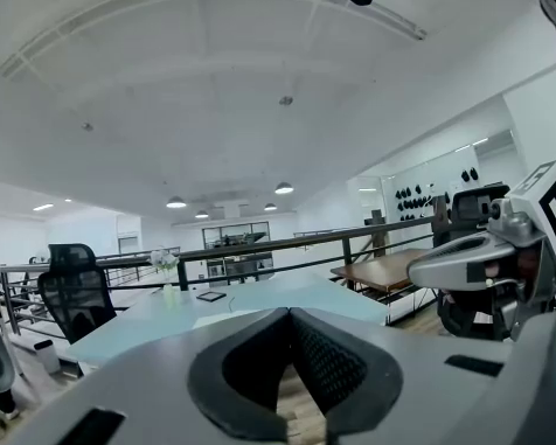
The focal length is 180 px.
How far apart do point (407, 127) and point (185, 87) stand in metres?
3.529

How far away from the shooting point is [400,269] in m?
0.979

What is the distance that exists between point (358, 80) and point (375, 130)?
0.945 m

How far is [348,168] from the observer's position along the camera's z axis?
12.164ft

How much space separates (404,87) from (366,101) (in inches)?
33.03

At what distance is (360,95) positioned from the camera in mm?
2607

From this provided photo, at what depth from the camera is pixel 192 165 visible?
4.219m

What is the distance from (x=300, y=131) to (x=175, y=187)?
400.1 centimetres

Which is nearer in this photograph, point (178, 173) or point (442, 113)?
point (442, 113)

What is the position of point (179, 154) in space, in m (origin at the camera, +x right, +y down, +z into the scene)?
(-2.337, -1.581, 3.740)

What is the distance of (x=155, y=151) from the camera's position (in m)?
3.409

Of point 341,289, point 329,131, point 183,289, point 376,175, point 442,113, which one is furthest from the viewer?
point 376,175

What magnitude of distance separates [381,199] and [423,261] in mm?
4959

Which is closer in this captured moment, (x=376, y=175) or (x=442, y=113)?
(x=442, y=113)

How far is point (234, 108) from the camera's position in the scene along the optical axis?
2.798m

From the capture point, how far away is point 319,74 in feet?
7.336

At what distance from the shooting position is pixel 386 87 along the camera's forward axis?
2.251 meters

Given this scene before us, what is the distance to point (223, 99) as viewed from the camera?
2.586m

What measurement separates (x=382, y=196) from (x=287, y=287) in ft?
14.577

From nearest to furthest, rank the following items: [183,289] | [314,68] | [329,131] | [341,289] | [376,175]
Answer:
[341,289], [183,289], [314,68], [329,131], [376,175]

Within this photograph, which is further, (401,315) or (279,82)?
(279,82)

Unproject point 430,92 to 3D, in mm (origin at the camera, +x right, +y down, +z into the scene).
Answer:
(2134, -1865, 1628)

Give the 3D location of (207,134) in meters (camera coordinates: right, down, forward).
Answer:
(-1.487, -1.812, 3.334)
